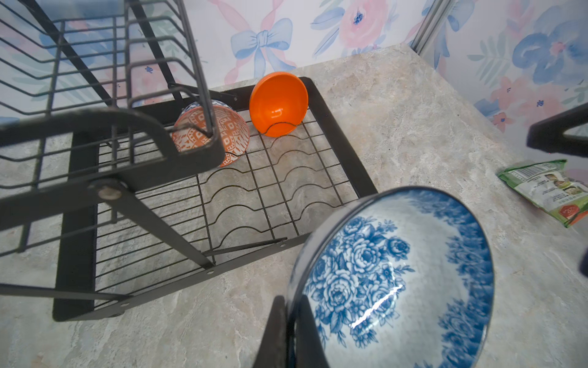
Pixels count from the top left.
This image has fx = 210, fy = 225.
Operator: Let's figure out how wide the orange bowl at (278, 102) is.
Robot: I'd put it at 110 millimeters.
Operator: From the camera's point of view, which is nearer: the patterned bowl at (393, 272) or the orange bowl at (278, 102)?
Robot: The patterned bowl is nearer.
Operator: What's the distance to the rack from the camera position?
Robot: 125 millimeters.
